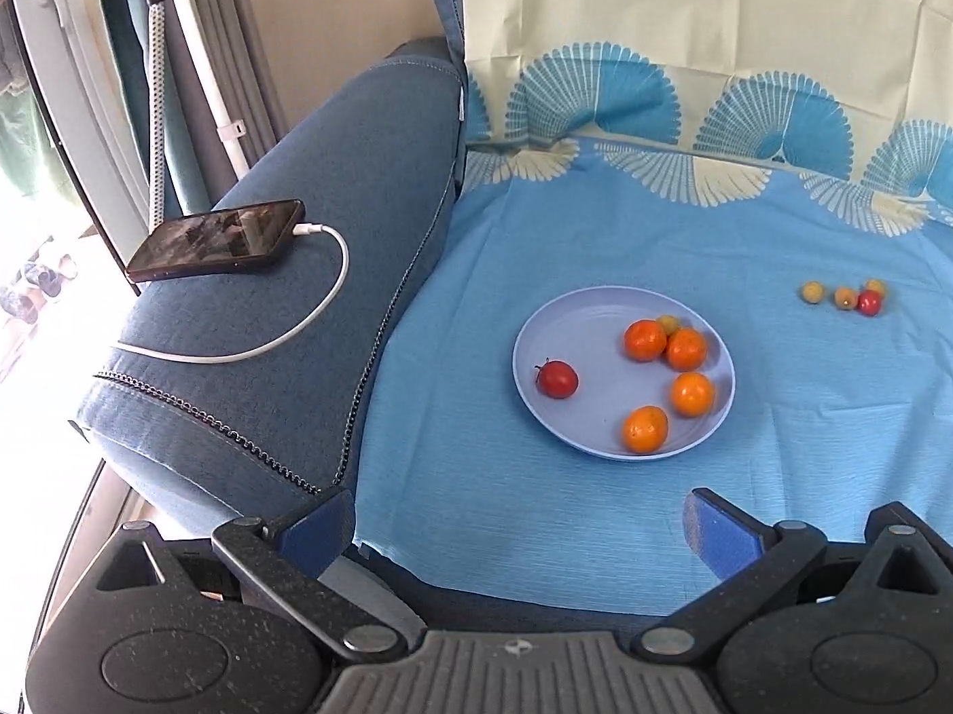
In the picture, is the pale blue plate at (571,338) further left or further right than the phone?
Right
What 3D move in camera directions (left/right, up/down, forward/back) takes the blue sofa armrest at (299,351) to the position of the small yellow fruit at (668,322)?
Right: 29.0 centimetres, up: 3.2 centimetres, forward: 13.2 centimetres
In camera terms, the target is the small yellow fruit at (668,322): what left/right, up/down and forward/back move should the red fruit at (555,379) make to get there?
Right: 10.8 centimetres, up: 5.2 centimetres, forward: 3.7 centimetres
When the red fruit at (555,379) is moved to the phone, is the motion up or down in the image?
Up
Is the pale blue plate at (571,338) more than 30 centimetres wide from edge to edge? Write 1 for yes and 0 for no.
0
